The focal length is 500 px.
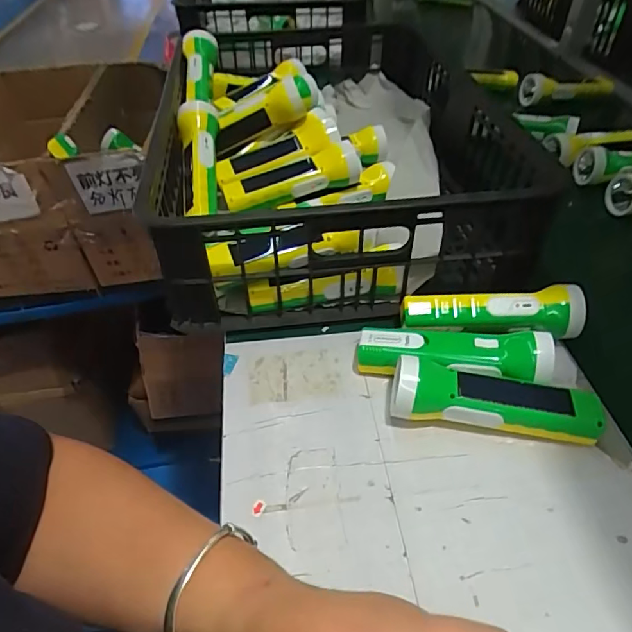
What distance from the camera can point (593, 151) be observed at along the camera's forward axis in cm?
67.0

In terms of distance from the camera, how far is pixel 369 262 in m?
0.475

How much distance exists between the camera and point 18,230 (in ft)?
2.503

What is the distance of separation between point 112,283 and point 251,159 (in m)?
0.382

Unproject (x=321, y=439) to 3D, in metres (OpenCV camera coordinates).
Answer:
(0.004, 0.104, 0.414)

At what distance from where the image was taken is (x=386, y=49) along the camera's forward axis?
740 millimetres

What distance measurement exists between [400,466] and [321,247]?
22.5 centimetres

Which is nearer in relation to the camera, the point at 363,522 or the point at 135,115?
the point at 363,522

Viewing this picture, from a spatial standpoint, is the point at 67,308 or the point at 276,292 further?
the point at 67,308

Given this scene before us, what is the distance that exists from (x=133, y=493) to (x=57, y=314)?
0.710 metres

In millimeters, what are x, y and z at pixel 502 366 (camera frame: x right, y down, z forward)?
(159, 43, 424)

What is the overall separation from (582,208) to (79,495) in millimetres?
723

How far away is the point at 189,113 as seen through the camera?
624 mm

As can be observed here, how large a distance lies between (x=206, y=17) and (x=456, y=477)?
1.097 metres

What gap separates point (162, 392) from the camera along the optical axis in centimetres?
99.7

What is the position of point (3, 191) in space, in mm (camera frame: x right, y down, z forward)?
(-454, -180, 728)

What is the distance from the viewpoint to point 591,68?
1033 mm

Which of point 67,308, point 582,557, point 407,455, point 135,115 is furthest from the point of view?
point 135,115

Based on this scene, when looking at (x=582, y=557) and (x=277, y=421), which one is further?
(x=277, y=421)

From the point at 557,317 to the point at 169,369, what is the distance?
727mm

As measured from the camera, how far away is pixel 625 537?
351 mm

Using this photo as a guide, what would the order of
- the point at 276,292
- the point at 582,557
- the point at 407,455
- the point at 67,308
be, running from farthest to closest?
the point at 67,308
the point at 276,292
the point at 407,455
the point at 582,557

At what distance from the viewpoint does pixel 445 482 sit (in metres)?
0.383
